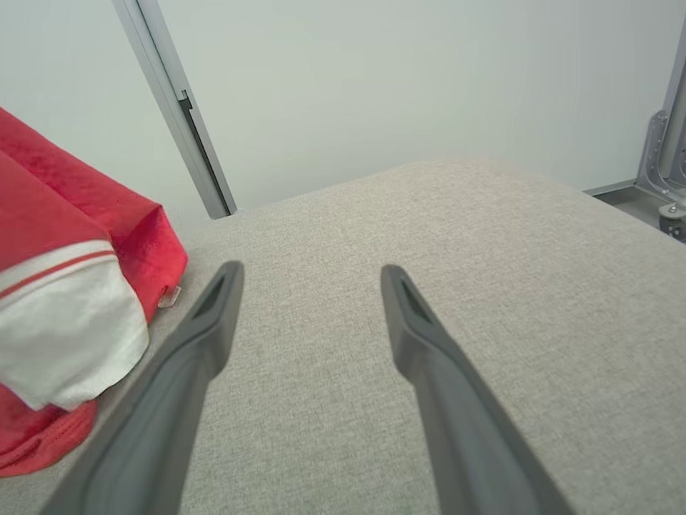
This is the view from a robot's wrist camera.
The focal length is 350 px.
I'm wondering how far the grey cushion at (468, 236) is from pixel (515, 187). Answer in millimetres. approximately 111 mm
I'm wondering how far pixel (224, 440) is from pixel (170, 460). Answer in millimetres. approximately 163 mm
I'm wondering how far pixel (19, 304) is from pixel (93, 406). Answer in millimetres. approximately 87 mm
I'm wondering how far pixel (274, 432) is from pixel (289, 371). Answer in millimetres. approximately 39 mm
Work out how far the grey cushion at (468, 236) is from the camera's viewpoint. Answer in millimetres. approximately 315 mm
